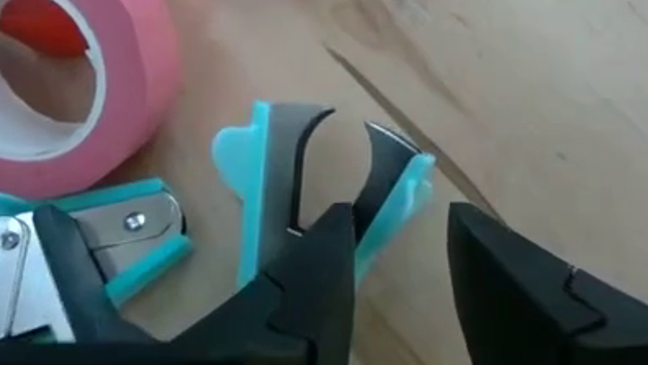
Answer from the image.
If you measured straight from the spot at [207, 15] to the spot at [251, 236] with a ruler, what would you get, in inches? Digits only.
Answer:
3
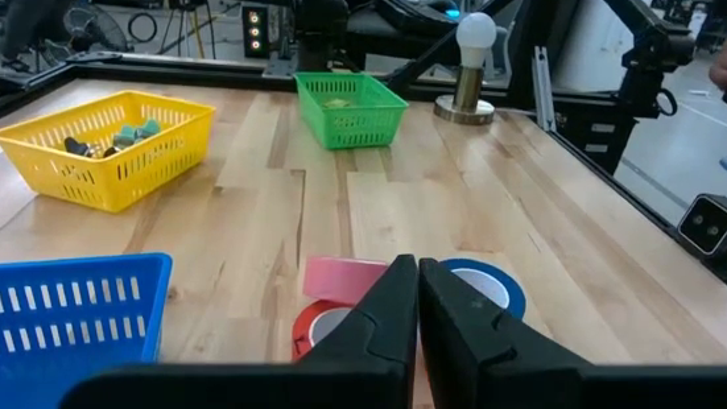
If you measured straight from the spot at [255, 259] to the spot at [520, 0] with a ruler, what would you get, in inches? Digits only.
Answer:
27
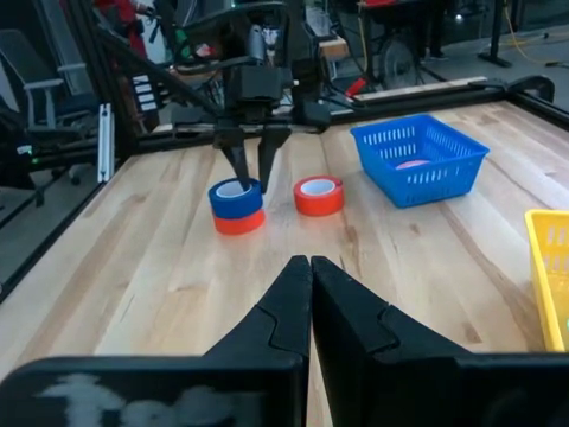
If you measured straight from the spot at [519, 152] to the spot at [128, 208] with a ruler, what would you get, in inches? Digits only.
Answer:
22
